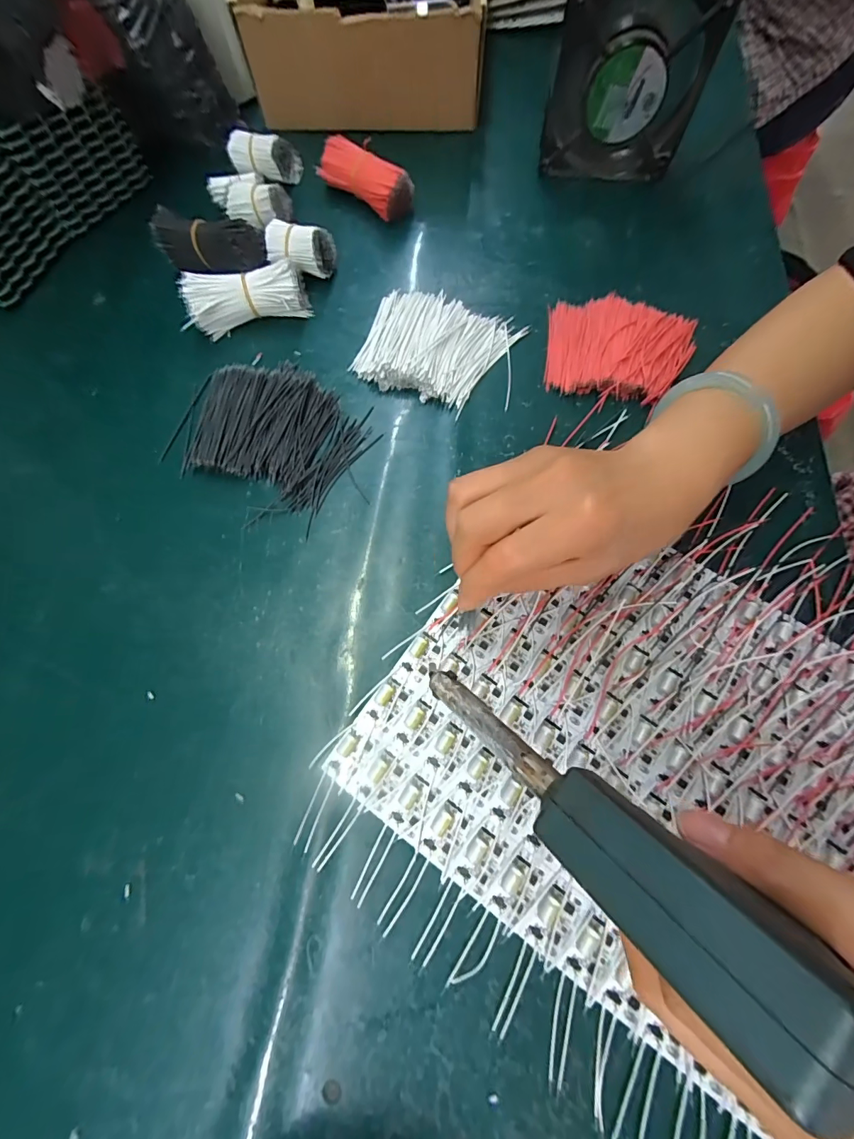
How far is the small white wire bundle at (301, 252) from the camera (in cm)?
36.0
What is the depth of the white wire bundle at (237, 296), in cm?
34.5
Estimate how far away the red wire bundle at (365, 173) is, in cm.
39.1
